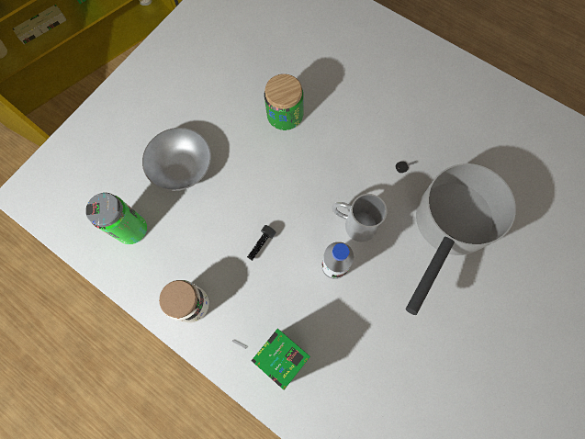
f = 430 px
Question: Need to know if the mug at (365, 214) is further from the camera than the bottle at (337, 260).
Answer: Yep.

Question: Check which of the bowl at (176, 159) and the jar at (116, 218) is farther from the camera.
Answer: The bowl.

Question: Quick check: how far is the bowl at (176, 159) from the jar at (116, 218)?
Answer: 23.7 centimeters.

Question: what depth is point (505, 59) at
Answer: 185.8 centimeters.

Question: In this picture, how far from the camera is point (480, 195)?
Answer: 93.5 centimeters.

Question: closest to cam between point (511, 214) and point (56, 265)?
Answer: Point (511, 214).

